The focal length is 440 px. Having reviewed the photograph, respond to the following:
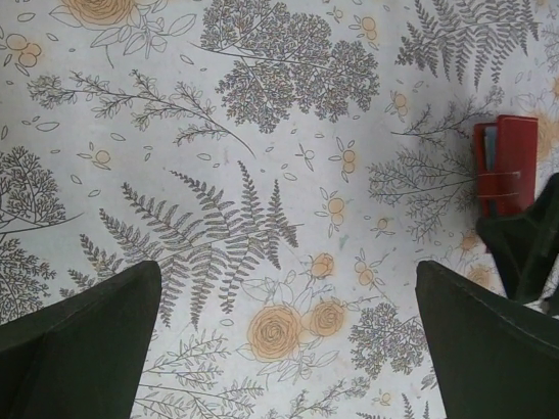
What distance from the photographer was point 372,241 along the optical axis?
328 mm

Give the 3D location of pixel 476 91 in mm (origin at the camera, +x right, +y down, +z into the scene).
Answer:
(163, -97, 354)

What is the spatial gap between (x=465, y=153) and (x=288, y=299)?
0.189 metres

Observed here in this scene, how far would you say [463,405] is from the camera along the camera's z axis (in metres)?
0.107

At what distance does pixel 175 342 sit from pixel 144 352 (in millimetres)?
154

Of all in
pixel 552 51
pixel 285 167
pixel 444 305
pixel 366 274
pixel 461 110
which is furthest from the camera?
pixel 552 51

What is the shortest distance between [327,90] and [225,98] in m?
0.073

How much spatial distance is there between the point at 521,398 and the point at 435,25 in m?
0.319

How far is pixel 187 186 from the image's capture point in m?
0.274

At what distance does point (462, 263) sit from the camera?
36.3 centimetres

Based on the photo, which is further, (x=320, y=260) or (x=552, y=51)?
(x=552, y=51)

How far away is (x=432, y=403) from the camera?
36.4cm

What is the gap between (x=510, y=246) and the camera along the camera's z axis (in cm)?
30.0

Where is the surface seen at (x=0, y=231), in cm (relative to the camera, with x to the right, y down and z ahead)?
(-14.9, 1.2, 24.0)

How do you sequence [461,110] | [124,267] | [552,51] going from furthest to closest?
[552,51] → [461,110] → [124,267]

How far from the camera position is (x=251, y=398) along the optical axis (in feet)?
0.992

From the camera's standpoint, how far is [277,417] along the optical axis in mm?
311

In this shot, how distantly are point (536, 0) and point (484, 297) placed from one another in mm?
379

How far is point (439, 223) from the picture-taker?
351 millimetres

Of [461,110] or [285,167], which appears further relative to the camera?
[461,110]

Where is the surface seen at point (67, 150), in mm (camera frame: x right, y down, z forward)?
(-118, -33, 248)

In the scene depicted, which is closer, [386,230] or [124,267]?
[124,267]

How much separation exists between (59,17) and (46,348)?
22.0cm
